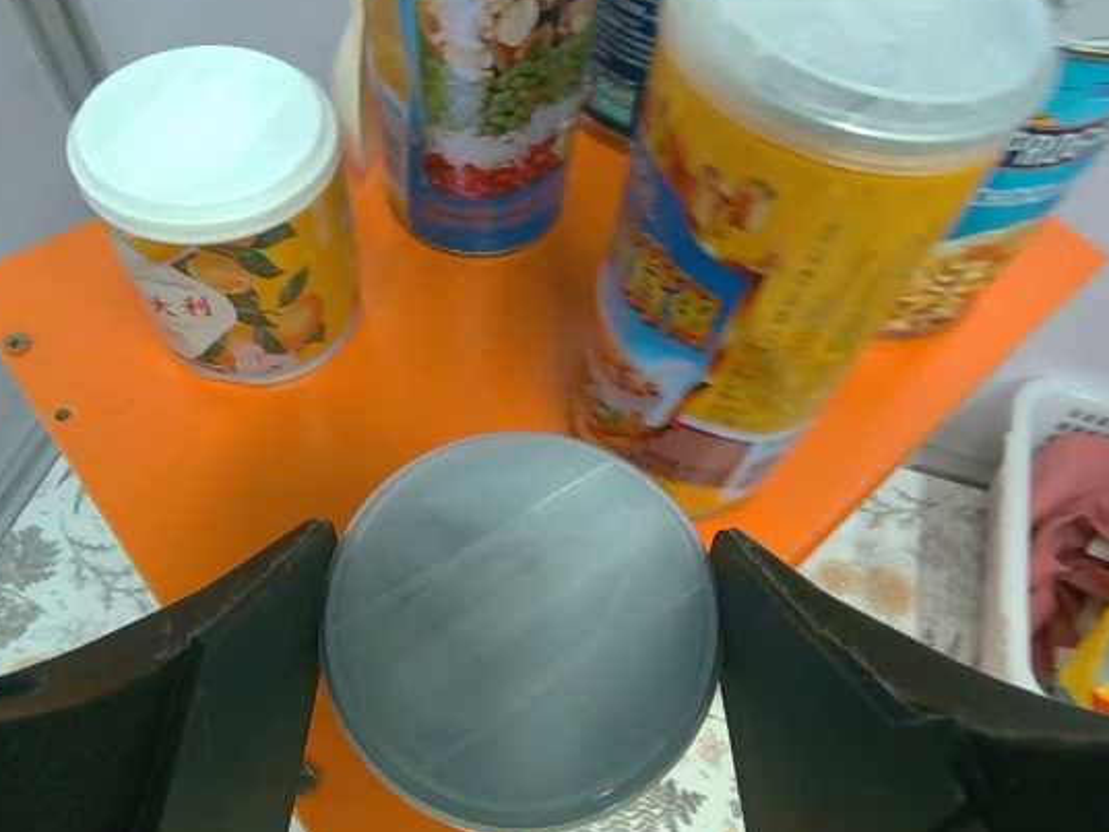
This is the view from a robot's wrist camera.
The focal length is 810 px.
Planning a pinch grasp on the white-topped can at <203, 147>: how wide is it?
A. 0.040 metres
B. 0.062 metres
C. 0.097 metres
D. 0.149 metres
B
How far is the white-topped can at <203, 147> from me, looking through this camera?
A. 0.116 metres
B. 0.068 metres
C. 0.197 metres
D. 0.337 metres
C
